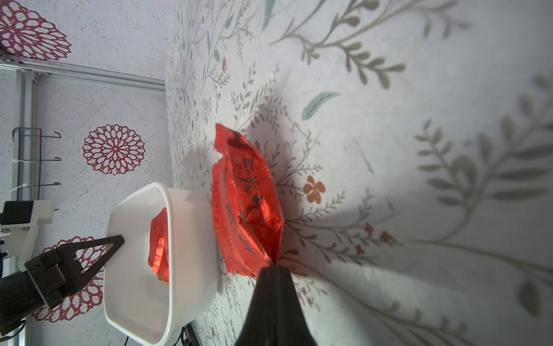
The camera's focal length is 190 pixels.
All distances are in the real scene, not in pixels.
[INFO] est. distance the spot at x=54, y=35 to the spot at x=422, y=95: 871 mm
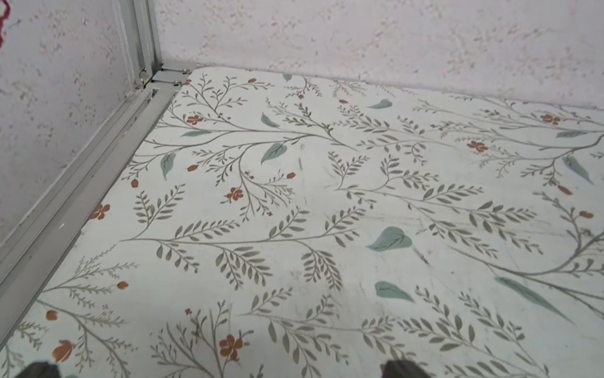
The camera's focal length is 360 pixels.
[INFO] est. distance the spot at x=583, y=261 to the spot at x=107, y=274: 306 mm
